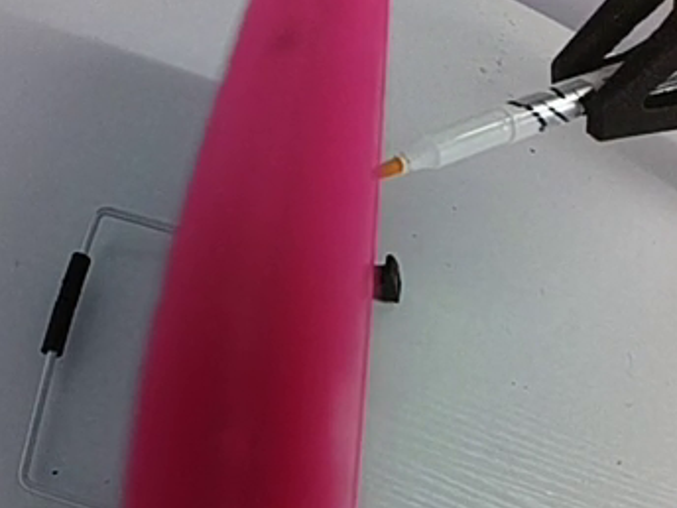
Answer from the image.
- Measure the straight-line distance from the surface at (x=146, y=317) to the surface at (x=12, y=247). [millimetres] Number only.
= 86
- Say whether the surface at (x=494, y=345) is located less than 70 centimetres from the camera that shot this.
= Yes
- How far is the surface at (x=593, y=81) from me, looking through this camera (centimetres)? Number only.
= 16.1
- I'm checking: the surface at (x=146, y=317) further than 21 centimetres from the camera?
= Yes
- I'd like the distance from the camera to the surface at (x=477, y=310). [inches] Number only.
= 15.4
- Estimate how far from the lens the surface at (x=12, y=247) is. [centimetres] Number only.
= 33.3
